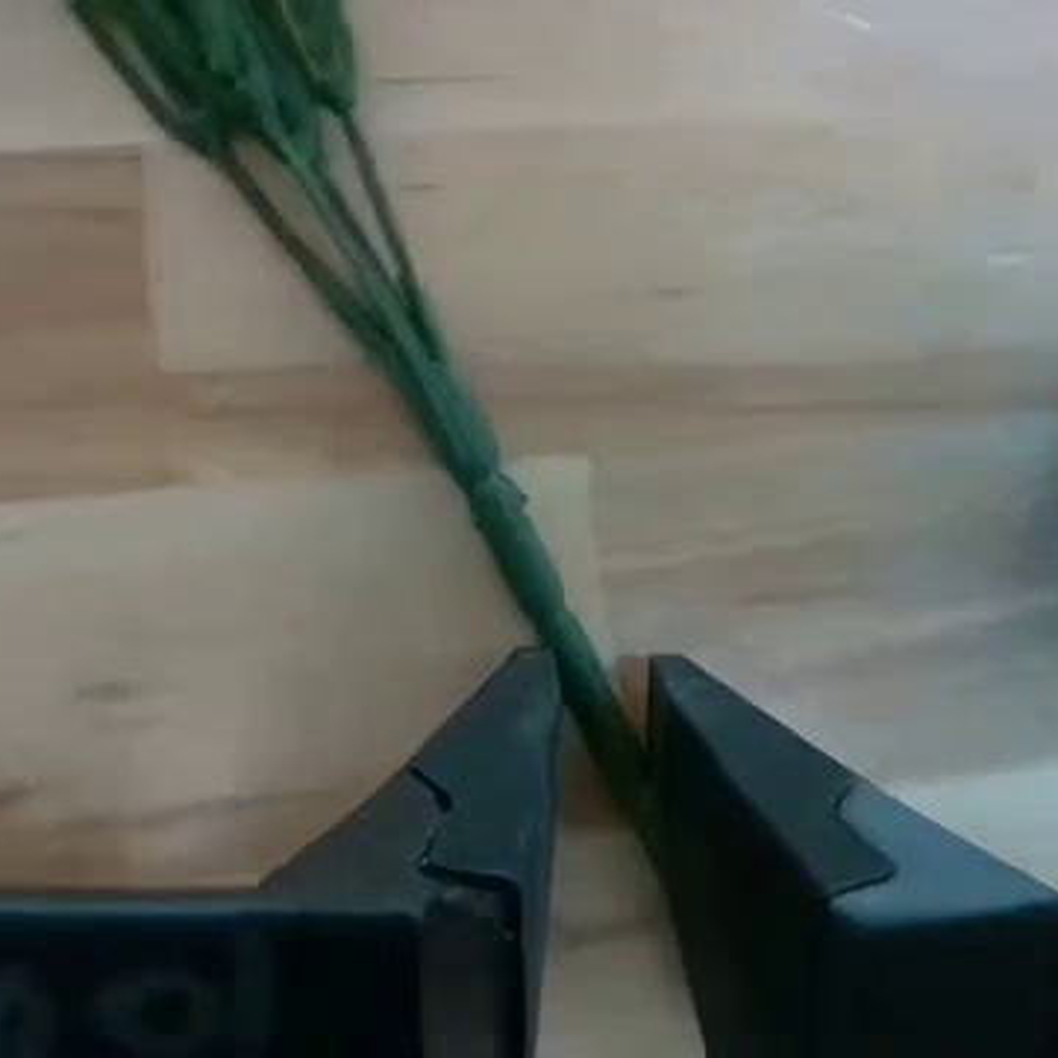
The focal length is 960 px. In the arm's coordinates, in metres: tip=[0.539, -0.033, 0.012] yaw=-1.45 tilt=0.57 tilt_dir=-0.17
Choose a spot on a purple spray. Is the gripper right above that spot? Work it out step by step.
Purple spray: at (459, 442)
Going straight down, the gripper lands at: (612, 702)
Gap right in the picture: about -0.019 m
Gap up in the picture: about 0.029 m
Picture right, in the arm's axes = (cos(yaw), sin(yaw)) = (cos(-1.45), sin(-1.45)) = (0.121, -0.993)
Picture up, in the arm's axes = (-sin(yaw), cos(yaw)) = (0.993, 0.121)
Move = gap right * picture right + gap up * picture up = -0.019 * (0.121, -0.993) + 0.029 * (0.993, 0.121) = (0.026, 0.022) m
Goal = tip + move = (0.539, -0.033) + (0.026, 0.022) = (0.565, -0.011) m
Length of the move = sqrt(0.026^2 + 0.022^2) = 0.034 m
Lined up (within 0.02 m)? 0.034 >= 0.02, so no
